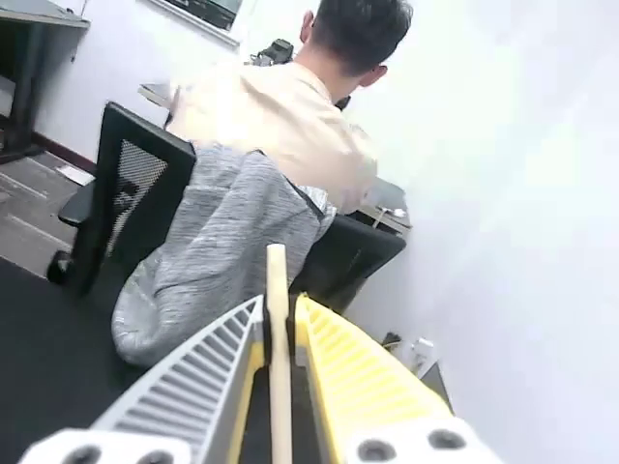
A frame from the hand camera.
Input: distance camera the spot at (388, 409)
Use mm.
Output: 85
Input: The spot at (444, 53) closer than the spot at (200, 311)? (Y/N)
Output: N
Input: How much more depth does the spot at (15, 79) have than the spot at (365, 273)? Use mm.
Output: 1283
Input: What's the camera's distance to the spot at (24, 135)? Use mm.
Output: 2135
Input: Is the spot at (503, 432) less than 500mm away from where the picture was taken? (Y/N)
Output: N
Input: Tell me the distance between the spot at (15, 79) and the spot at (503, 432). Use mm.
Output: 2350
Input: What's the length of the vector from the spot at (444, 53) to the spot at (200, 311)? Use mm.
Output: 1642
